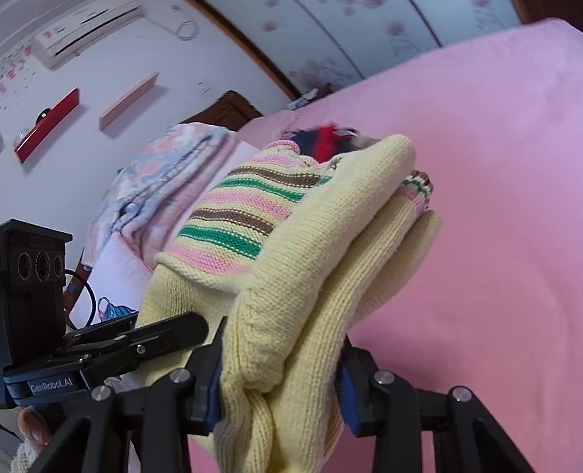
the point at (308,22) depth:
160.3 cm
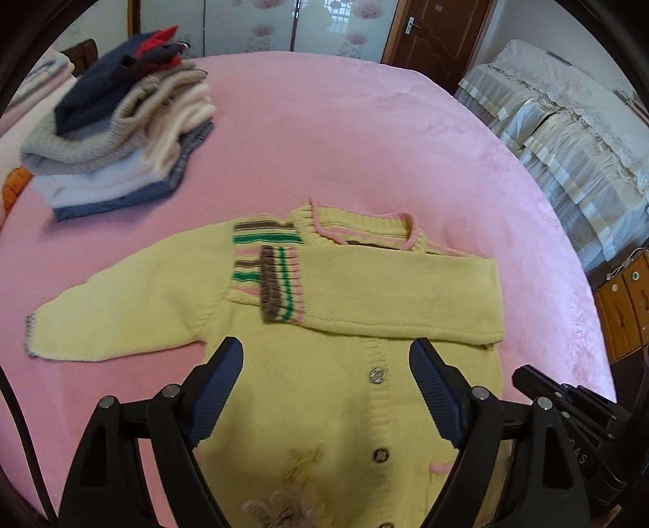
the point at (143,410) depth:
6.0 cm
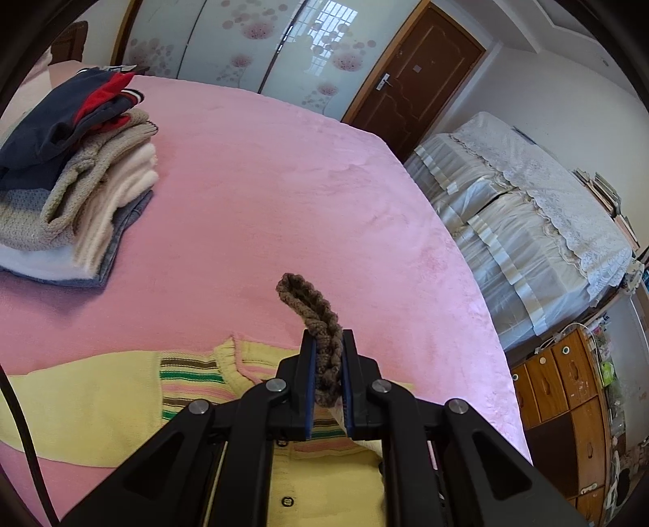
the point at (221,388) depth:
21.9 cm
